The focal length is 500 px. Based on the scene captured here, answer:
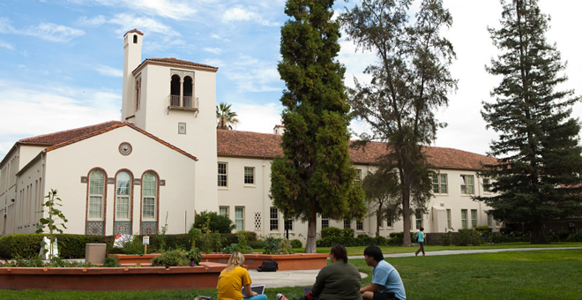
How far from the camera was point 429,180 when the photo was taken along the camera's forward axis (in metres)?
34.9

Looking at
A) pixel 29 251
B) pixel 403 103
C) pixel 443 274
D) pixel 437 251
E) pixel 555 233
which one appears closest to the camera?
pixel 443 274

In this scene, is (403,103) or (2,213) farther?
(2,213)

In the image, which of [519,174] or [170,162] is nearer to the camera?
[170,162]

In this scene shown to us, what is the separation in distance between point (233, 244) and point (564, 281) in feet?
35.6

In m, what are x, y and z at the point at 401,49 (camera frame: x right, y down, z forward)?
(7.65, -6.92, 34.88)

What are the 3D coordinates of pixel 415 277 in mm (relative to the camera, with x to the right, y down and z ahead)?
(3435, 3507, 13891)

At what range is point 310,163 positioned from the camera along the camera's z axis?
24906 mm

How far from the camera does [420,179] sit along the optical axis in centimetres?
3450

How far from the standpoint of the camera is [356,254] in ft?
84.2

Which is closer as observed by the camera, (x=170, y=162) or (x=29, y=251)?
(x=29, y=251)

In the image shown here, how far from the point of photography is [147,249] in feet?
76.2

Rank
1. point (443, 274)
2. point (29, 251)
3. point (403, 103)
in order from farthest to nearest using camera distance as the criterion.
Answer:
point (403, 103)
point (29, 251)
point (443, 274)

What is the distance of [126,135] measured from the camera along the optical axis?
28609 millimetres

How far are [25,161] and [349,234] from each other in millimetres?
23622

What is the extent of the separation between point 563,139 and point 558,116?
1645 mm

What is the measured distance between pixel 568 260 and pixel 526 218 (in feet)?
58.8

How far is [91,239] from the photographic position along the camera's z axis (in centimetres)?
2425

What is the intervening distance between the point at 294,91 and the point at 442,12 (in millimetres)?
15864

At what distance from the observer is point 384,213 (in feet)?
123

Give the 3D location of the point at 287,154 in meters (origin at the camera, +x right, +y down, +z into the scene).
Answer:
(-0.15, 0.24, 24.66)

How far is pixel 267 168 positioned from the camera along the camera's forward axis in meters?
38.8

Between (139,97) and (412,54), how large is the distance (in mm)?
19516
